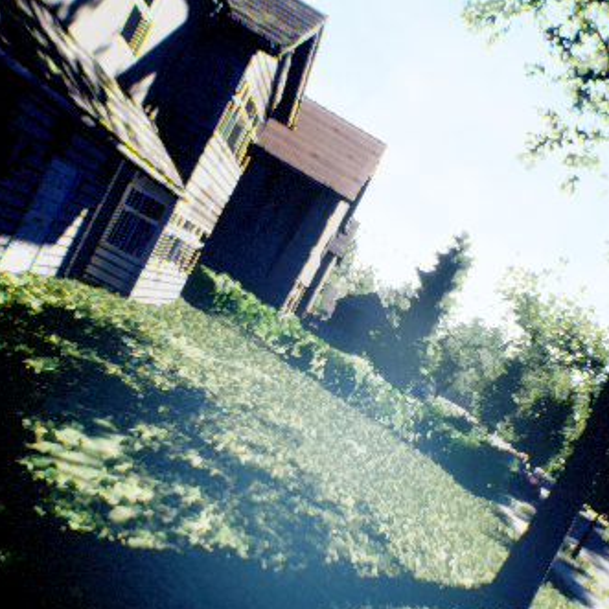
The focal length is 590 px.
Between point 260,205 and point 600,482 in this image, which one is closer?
point 600,482

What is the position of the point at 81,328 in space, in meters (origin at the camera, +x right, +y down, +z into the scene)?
(-3.44, 0.46, 9.94)

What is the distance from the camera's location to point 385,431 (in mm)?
21202

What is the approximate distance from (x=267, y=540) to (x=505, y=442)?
62987 millimetres

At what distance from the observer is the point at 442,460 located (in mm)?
23117

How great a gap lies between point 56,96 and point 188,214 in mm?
8127

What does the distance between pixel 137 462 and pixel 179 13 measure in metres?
10.0

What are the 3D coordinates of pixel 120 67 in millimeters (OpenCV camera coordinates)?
(-3207, -4174, 11943)

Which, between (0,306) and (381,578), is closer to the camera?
(381,578)

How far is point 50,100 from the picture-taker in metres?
7.73

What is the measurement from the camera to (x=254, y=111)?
61.2ft

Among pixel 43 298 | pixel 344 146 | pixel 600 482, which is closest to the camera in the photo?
pixel 43 298

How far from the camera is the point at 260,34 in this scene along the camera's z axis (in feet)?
46.6

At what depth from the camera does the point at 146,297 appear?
15.9m

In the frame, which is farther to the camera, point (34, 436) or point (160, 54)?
point (160, 54)

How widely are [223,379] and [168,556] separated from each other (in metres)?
8.19

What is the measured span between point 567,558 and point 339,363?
36.4ft

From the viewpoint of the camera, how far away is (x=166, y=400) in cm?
911

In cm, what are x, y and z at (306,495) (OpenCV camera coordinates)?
(4, 276, 821)

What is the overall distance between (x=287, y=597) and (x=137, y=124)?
9476 mm

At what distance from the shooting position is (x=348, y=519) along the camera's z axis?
27.8 feet

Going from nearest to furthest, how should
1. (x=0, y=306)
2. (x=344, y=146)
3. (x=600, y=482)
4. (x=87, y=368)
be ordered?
(x=87, y=368) < (x=0, y=306) < (x=600, y=482) < (x=344, y=146)

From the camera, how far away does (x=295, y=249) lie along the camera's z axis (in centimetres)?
2760
